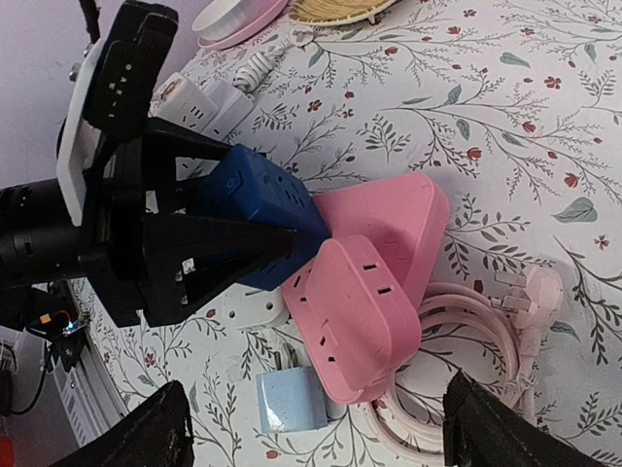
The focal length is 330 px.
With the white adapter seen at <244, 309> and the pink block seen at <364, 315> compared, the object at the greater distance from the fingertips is the white adapter.
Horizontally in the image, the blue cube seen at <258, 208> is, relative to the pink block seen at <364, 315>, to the left.
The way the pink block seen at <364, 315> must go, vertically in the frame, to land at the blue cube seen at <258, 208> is up.
